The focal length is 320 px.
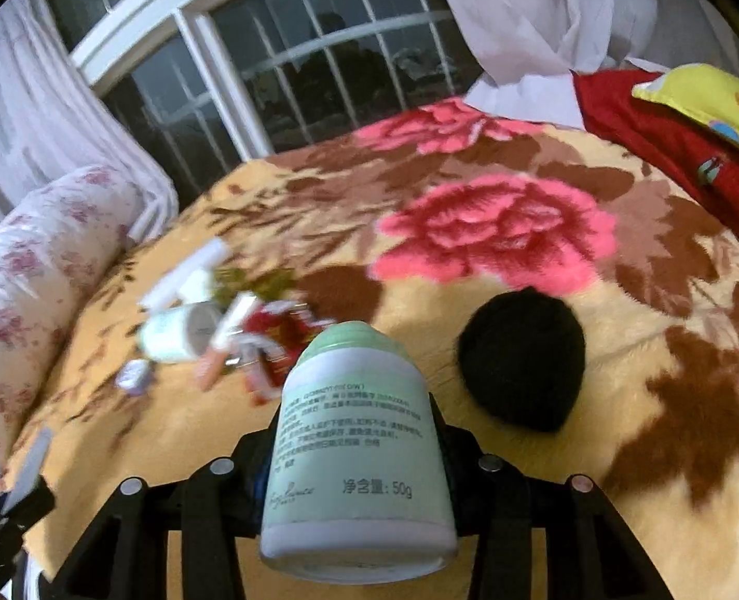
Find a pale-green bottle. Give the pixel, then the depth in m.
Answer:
(357, 455), 0.062 m

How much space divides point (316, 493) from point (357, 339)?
0.165ft

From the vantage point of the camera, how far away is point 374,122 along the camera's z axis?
2.018 ft

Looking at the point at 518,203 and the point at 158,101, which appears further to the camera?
the point at 158,101

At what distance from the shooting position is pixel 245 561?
0.299 feet

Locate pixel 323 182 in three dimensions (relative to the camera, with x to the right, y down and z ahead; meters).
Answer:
(-0.063, -0.163, 0.420)

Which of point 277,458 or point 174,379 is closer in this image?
point 277,458

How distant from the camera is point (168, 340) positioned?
0.207m

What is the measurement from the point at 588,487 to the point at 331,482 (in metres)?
0.068

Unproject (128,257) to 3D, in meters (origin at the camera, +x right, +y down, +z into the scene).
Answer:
(-0.501, -0.102, 0.528)

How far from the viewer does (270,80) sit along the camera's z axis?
0.543 m

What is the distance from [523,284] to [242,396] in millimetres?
198

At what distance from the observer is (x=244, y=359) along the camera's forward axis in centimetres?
16.7

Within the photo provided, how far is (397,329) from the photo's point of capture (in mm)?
197

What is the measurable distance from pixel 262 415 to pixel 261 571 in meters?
0.099

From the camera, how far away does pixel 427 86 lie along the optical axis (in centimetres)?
55.1

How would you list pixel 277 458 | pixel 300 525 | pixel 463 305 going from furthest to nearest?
1. pixel 463 305
2. pixel 277 458
3. pixel 300 525

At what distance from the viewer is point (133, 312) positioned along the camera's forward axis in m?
0.327
